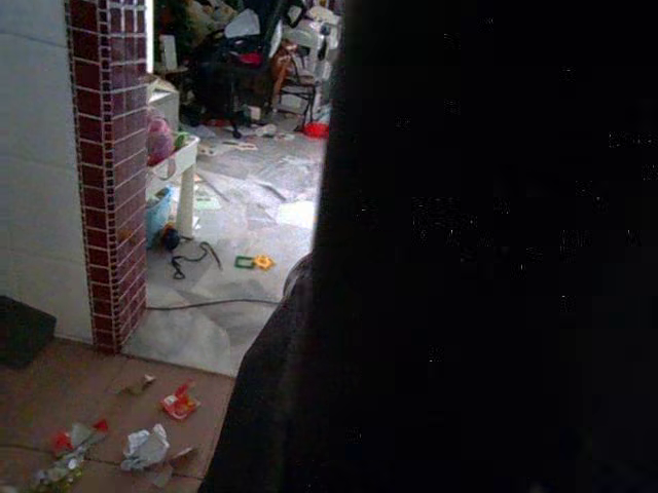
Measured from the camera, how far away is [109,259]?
94.1 centimetres

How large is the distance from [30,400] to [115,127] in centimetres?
63.6

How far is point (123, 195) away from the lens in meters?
0.922

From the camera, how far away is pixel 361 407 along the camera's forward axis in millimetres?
59

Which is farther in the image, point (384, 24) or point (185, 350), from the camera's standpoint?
point (185, 350)

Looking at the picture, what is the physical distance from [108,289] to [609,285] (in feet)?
3.576

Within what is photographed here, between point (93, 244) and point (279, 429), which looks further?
point (93, 244)

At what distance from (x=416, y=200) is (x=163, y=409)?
108.7 centimetres

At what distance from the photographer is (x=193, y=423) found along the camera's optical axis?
0.962 metres

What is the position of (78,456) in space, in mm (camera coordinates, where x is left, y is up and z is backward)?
(505, -434, -839)

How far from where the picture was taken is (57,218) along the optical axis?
0.915m

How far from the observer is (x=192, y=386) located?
104.5 cm

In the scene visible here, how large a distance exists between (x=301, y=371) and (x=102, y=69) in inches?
33.83

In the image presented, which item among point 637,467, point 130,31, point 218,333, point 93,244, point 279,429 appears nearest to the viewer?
point 637,467

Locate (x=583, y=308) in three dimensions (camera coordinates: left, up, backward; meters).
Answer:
(-0.032, -0.009, -0.052)

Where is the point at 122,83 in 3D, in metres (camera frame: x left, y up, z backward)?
(0.405, 0.306, -0.816)

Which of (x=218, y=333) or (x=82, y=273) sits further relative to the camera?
(x=218, y=333)

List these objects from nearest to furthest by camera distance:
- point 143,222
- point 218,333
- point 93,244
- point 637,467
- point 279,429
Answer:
1. point 637,467
2. point 279,429
3. point 93,244
4. point 143,222
5. point 218,333

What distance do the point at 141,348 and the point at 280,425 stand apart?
1.184 meters

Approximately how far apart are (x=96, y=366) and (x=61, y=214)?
0.391 meters

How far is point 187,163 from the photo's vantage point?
140.0 cm

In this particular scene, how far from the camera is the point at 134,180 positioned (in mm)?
960

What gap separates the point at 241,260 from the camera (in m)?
1.565
